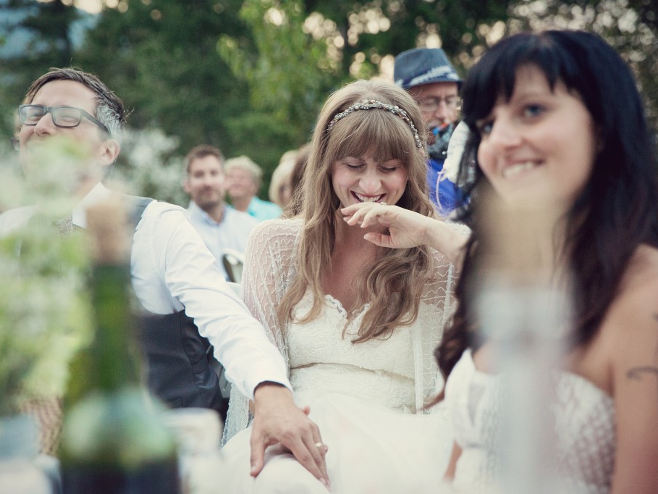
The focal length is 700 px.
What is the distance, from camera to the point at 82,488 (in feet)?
3.07

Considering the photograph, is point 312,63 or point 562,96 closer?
point 562,96

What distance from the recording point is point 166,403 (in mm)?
2300

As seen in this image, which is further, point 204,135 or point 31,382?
point 204,135

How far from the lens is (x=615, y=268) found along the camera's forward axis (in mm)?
1280

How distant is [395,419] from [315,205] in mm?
917

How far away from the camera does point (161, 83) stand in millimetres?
20026

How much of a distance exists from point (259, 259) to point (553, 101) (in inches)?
59.3

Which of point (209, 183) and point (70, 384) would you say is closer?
point (70, 384)

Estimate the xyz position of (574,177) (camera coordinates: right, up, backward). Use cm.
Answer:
(47, 13, -135)

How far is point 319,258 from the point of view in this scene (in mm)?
2597

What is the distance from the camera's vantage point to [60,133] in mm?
1979

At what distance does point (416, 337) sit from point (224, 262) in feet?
6.83

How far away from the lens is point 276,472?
169 cm

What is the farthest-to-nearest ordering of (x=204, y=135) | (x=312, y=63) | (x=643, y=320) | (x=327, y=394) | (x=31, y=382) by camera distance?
(x=204, y=135) > (x=312, y=63) > (x=327, y=394) > (x=643, y=320) > (x=31, y=382)

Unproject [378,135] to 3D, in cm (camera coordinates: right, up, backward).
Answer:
(18, 40, -250)

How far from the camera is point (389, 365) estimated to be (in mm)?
2437

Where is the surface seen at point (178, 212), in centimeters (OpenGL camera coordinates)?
(-51, 12, -235)

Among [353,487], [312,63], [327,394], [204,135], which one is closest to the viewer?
[353,487]

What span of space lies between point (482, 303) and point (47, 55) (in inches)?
809

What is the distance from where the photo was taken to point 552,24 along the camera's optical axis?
59.4 inches

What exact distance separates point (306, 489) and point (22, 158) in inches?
38.2

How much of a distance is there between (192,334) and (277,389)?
650 mm
